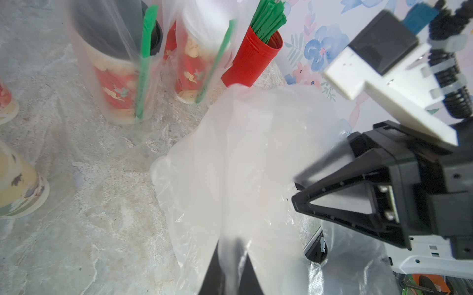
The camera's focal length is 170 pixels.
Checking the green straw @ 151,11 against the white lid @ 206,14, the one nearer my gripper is the green straw.
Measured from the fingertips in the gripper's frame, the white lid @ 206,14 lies 3.7 cm to the left, 14.1 cm up and 21.9 cm forward.
